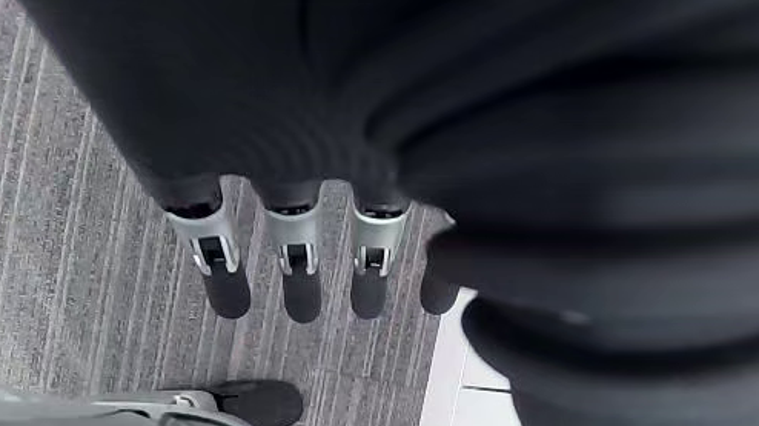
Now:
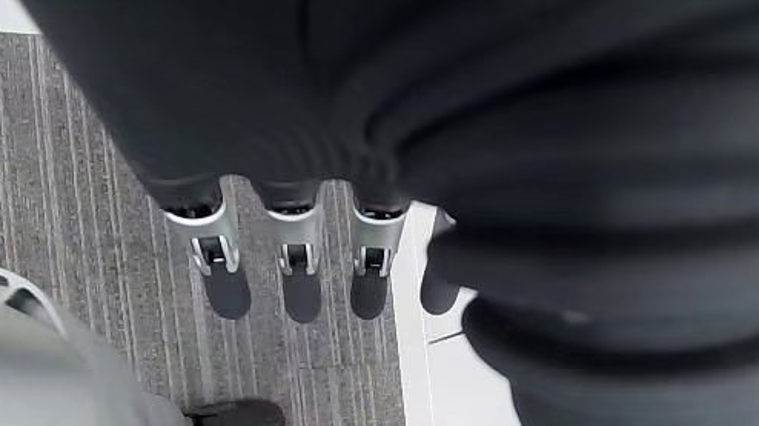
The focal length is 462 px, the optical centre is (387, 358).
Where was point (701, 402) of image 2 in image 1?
on the gripper
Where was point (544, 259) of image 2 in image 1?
on the gripper
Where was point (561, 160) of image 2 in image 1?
on the gripper
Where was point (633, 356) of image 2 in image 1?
on the gripper
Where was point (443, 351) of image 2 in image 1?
[479, 403]
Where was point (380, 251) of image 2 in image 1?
on the gripper
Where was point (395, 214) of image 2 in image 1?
on the gripper
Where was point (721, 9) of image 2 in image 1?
on the gripper
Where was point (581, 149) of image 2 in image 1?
on the gripper
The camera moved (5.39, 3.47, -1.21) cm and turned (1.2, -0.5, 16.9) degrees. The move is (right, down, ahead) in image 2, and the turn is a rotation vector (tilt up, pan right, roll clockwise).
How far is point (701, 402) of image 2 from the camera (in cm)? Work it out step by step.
Same point in image 1: it moves with the camera, so can't triangulate
Depth ≈ 6.3 cm
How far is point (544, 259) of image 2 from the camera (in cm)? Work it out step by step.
Same point in image 1: it moves with the camera, so can't triangulate
Depth ≈ 6.1 cm
